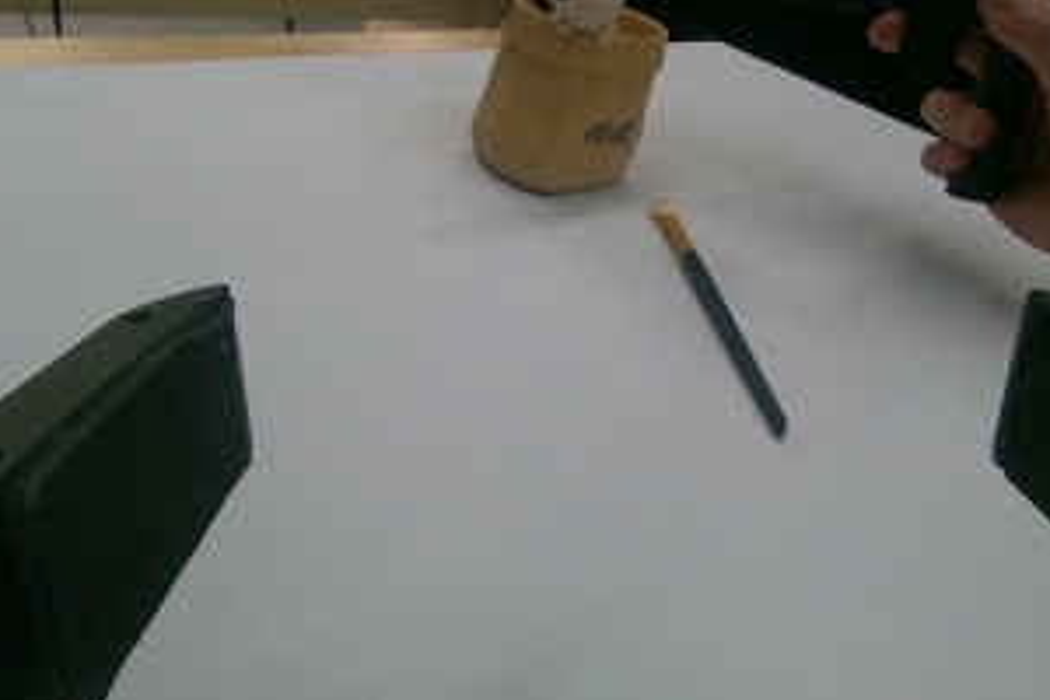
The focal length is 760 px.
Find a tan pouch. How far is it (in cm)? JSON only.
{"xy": [561, 110], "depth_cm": 33.9}
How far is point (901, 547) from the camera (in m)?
0.221
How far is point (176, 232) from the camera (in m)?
0.268
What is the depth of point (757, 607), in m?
0.192
